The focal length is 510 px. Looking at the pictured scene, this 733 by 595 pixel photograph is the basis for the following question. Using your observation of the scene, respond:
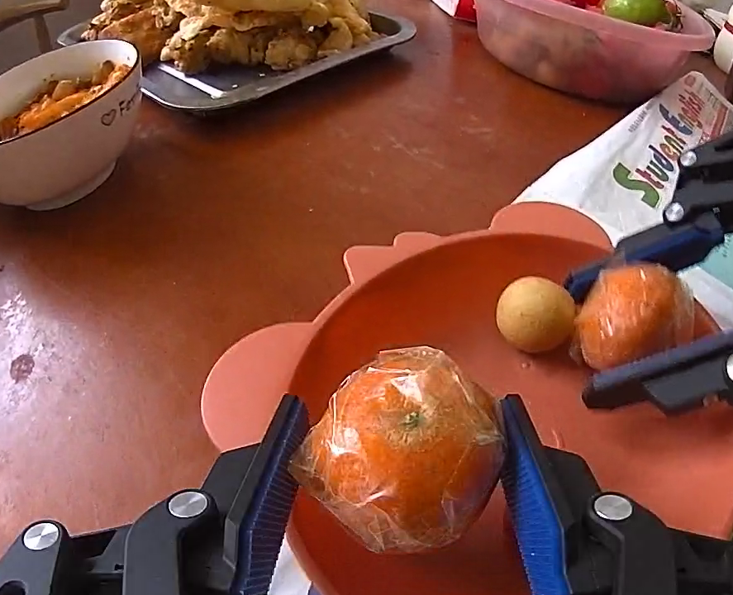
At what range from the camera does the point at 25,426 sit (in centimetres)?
15.0

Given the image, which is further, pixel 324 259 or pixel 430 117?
pixel 430 117

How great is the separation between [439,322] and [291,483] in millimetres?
87

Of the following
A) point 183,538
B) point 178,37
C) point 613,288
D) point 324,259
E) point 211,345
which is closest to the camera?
point 183,538

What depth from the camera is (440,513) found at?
89 millimetres

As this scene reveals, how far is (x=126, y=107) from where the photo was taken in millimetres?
210

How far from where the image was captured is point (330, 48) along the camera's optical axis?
326 mm

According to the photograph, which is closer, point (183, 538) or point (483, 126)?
point (183, 538)

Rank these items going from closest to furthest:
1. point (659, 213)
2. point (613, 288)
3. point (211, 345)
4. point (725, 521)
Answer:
point (725, 521), point (613, 288), point (211, 345), point (659, 213)

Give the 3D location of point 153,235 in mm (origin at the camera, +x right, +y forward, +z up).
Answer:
(-97, 217, 28)

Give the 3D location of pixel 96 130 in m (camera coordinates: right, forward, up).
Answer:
(-0.123, 0.198, 0.074)

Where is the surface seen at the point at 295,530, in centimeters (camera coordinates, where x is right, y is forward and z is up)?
(-1.7, 10.9, -5.4)

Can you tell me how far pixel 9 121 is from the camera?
227 mm

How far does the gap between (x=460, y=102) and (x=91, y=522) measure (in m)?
0.30

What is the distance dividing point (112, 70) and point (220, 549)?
0.860 feet

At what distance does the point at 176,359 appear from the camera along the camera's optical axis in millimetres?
173

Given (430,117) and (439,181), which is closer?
(439,181)

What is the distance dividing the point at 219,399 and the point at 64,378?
0.08m

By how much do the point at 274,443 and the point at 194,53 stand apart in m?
0.31

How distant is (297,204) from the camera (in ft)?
0.76

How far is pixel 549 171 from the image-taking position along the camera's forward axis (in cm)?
24.9

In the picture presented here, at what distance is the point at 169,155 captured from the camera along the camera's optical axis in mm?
258

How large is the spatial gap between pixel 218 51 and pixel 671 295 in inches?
12.37
